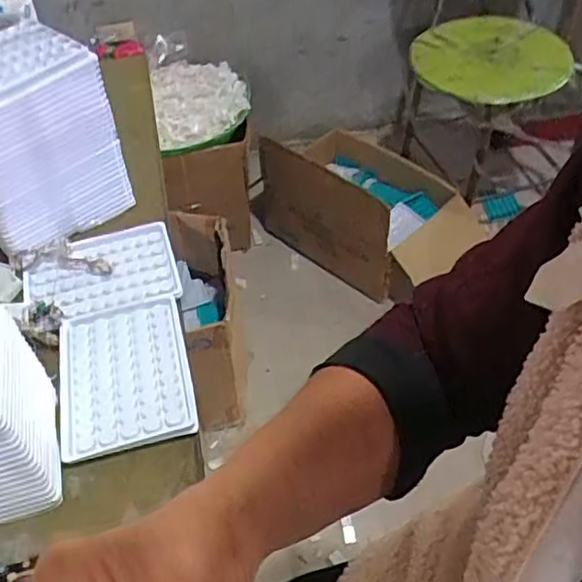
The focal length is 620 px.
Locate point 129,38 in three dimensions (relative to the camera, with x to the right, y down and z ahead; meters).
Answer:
(-0.391, -0.611, 1.507)

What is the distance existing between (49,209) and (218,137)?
2.842 feet

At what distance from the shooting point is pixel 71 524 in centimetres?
41.2

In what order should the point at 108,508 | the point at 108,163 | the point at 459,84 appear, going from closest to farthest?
the point at 108,508 → the point at 108,163 → the point at 459,84

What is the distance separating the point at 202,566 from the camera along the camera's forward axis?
0.233m

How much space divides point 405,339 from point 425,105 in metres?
1.322

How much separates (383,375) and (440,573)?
0.667 ft

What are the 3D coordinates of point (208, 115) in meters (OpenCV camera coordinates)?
(-0.184, -0.391, 1.384)

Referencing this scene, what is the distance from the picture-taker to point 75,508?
0.413m

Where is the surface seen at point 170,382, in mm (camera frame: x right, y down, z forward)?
(-89, 68, 463)

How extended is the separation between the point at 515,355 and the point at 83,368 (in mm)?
316

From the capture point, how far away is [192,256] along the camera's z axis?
1216 millimetres

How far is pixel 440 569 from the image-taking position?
0.471 m

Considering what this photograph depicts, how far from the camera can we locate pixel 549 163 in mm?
1563

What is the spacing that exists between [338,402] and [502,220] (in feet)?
4.435

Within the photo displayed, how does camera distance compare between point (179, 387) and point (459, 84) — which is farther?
point (459, 84)

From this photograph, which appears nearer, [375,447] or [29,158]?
[375,447]

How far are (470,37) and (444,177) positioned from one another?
1.134 feet

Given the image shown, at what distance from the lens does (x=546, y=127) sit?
162.6 centimetres

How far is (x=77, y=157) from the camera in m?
0.551

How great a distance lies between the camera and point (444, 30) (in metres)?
1.386

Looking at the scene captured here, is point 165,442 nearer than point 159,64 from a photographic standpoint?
Yes

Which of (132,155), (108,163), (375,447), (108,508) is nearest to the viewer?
(375,447)
